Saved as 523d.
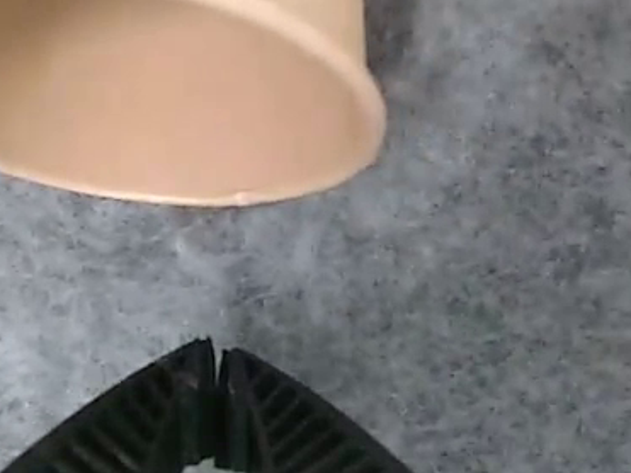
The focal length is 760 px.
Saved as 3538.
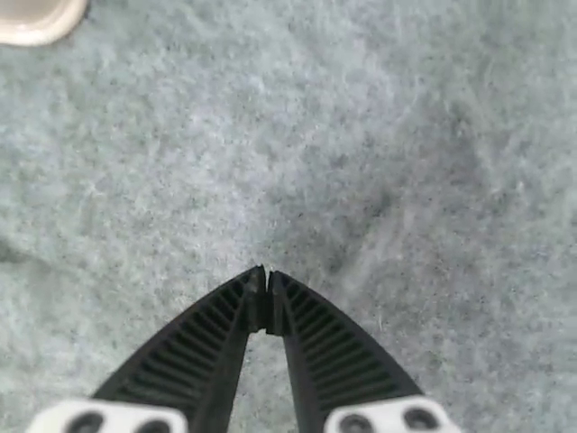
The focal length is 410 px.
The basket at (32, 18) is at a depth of 12 centimetres.
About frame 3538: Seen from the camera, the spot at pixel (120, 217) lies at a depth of 14 centimetres.
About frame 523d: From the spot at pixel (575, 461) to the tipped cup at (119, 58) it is 11 centimetres.
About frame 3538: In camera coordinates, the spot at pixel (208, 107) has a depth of 14 centimetres.
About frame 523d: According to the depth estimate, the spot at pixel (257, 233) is 15 centimetres from the camera.
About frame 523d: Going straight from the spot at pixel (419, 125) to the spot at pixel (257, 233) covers 4 centimetres.
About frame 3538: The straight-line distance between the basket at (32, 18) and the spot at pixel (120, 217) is 7 centimetres.
